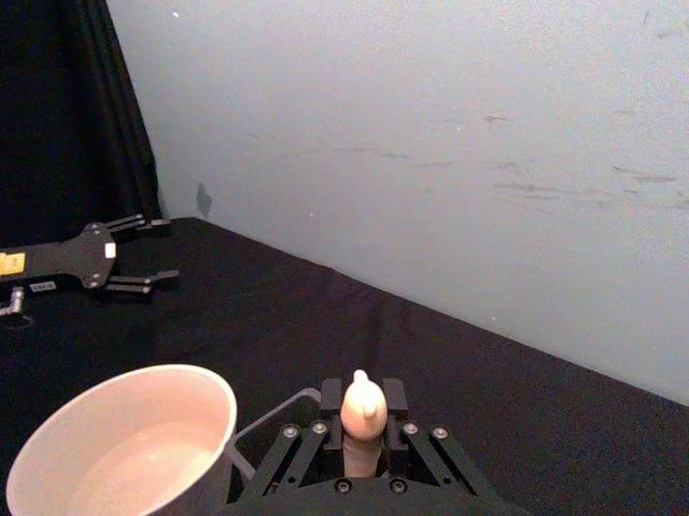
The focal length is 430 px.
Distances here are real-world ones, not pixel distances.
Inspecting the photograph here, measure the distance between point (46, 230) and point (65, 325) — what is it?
46.7cm

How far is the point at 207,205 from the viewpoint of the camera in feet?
2.78

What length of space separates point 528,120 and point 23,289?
449mm

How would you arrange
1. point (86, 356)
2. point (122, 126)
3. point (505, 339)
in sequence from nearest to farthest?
point (505, 339)
point (86, 356)
point (122, 126)

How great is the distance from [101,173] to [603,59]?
37.75 inches

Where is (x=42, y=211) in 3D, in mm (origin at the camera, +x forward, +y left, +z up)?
(868, 619, 98)

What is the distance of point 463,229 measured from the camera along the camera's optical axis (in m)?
0.44

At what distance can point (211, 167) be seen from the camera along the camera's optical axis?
0.78 m

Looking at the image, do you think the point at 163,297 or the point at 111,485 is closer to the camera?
the point at 111,485

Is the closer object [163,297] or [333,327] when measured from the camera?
[333,327]

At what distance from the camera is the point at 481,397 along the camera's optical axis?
0.36 meters

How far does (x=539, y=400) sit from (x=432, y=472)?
28.5 centimetres

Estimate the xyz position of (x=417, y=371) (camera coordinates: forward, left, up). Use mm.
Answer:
(400, -71, -107)

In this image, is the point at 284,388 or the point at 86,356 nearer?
the point at 284,388

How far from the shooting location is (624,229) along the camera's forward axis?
0.33 meters

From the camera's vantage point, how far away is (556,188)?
1.183ft

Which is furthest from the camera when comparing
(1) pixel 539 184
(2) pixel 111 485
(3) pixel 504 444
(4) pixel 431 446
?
(1) pixel 539 184

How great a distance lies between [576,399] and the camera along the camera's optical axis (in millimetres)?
352

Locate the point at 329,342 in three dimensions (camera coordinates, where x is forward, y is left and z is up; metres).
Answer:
(0.450, 0.013, -0.089)

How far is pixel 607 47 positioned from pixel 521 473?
31.0cm

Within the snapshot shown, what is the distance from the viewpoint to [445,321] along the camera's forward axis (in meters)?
0.47

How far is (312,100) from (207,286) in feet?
0.96

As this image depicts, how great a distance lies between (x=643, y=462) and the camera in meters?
0.30
